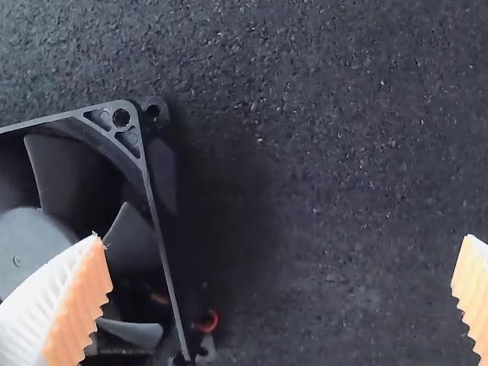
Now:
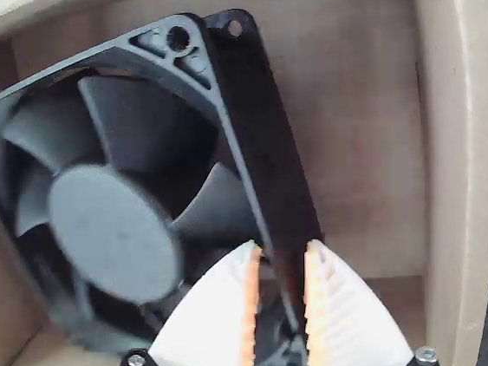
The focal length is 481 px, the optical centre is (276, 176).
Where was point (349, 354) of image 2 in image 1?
out of view
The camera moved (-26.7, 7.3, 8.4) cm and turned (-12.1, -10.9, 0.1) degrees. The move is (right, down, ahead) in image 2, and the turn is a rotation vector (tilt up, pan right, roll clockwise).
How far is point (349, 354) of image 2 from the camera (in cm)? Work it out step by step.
Match in image 1: out of view, so can't triangulate
Estimated depth ≈ 10.5 cm
